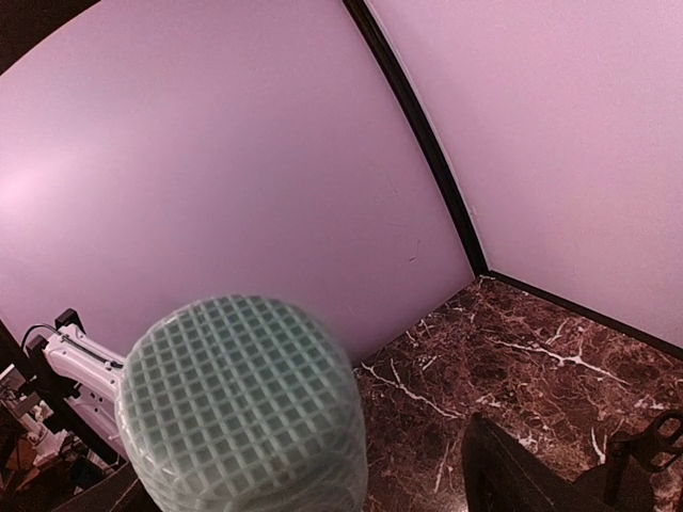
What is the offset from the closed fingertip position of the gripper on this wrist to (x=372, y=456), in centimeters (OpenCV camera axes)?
(6.6, 26.8, 43.3)

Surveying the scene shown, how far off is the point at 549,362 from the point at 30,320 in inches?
38.85

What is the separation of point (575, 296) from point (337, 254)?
483 mm

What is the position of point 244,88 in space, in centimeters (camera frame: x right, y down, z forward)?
(-16.4, -31.9, 63.0)

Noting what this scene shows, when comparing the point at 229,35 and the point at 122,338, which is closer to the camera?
the point at 229,35

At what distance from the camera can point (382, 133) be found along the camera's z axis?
0.732 m

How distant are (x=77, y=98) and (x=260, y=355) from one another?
73.8cm

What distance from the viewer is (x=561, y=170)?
1.530ft

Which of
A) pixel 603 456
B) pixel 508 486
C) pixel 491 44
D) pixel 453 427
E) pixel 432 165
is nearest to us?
pixel 508 486

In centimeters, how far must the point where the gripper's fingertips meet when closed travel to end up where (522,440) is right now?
46.0

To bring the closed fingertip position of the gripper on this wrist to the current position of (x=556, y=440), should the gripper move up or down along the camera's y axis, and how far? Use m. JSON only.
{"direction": "down", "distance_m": 0.192}

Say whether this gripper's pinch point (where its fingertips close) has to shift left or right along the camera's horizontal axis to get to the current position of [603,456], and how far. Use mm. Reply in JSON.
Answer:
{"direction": "right", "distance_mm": 338}

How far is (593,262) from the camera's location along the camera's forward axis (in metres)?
0.492

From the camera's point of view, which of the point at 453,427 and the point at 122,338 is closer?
the point at 453,427

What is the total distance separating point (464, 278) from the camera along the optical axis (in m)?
0.870

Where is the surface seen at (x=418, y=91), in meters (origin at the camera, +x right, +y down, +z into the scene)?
(0.180, -0.342, 0.689)

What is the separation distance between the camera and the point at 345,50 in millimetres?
670

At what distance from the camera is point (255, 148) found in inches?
26.05

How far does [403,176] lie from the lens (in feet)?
2.510

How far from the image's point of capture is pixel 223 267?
0.689m

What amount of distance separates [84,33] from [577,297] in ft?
3.501

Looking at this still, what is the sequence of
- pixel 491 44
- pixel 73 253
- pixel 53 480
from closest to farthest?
pixel 491 44, pixel 73 253, pixel 53 480

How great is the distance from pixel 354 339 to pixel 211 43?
692mm

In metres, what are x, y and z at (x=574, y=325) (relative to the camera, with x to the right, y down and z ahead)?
(0.419, 0.119, 0.528)

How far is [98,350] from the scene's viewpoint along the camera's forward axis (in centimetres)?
38.2

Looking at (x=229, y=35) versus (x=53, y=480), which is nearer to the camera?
(x=229, y=35)

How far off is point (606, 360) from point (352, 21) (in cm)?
78.4
